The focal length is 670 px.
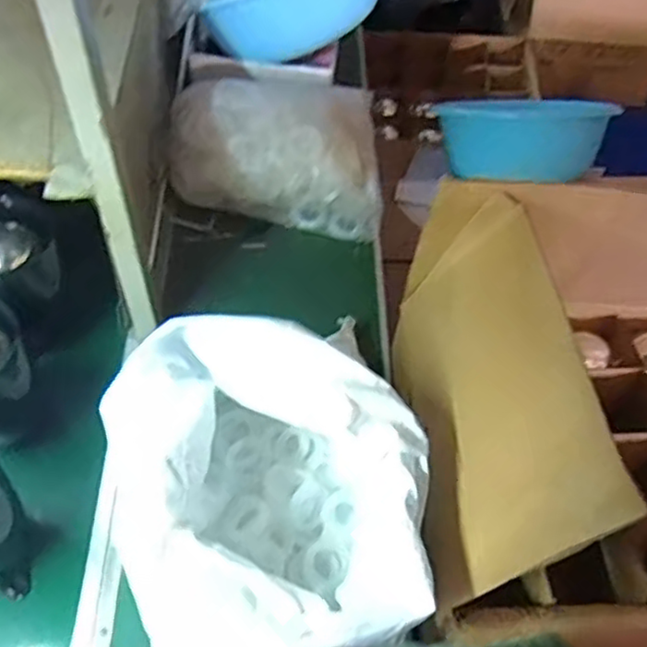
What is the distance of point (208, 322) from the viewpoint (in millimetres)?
718

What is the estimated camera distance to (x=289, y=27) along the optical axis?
1.18 metres

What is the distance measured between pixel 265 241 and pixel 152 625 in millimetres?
658

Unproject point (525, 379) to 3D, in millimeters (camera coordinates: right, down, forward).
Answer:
(205, 58, 677)

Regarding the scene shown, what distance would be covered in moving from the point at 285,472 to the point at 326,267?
0.41 meters

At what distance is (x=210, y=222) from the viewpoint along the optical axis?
3.662ft

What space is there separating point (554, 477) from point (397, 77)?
153.0 centimetres

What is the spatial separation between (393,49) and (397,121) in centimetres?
27.0

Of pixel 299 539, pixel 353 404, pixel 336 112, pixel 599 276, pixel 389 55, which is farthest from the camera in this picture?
pixel 389 55

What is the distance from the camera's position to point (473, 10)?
6.590ft

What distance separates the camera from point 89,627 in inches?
28.55

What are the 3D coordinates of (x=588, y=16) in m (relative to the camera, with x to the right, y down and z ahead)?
(0.709, -0.817, 1.864)

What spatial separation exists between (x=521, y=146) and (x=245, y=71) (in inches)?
21.22

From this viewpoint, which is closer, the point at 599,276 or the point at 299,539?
the point at 299,539

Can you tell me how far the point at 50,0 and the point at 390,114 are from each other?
125.3 cm

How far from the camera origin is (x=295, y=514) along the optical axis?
79.1 cm

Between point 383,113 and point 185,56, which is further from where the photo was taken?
point 383,113

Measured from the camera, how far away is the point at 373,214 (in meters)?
1.13

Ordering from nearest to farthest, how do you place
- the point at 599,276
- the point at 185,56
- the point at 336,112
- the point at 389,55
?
the point at 599,276 → the point at 336,112 → the point at 185,56 → the point at 389,55

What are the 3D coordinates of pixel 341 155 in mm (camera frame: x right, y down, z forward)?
(30, -263, 1088)

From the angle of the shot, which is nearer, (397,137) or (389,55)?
(397,137)

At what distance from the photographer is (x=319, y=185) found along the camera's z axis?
1.09m

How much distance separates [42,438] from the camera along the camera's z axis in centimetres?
92.0
